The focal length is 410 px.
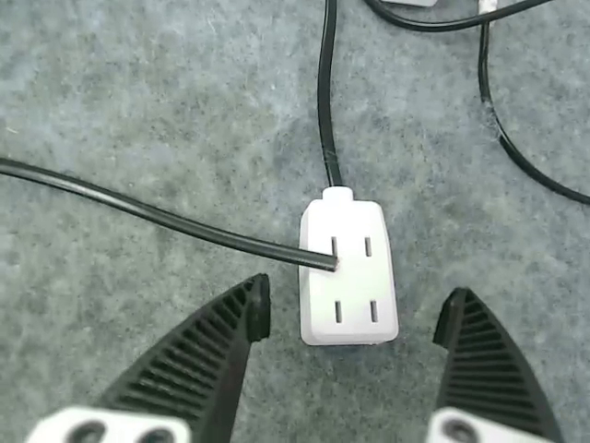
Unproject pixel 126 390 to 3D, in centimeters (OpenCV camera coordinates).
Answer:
(-3.5, 3.4, 8.3)

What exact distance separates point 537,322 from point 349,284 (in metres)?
0.088

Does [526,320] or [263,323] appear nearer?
[263,323]

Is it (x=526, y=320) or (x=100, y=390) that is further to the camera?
(x=526, y=320)

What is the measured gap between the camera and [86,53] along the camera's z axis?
15.9 cm

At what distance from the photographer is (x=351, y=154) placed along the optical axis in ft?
0.559

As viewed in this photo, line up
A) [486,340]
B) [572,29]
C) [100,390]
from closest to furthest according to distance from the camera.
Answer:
[486,340]
[100,390]
[572,29]

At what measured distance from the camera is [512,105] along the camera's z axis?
193 millimetres

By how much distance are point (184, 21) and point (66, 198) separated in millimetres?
84

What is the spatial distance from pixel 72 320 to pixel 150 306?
25mm

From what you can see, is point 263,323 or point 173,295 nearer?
point 263,323

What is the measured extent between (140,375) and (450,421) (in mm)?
61

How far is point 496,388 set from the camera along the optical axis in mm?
87

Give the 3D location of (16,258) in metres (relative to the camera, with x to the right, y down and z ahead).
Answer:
(-0.096, 0.012, 0.138)

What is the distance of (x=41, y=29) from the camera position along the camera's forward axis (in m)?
0.158

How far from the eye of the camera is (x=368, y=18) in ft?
0.617

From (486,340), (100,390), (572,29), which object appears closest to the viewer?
(486,340)

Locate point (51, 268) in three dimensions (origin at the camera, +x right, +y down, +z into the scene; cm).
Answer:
(-8.5, 1.5, 14.0)

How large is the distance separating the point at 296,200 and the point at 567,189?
12.1 cm

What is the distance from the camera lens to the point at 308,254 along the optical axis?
5.40 inches

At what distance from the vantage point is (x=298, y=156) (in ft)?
0.543

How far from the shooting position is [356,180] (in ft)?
0.553

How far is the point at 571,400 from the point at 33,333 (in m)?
0.198
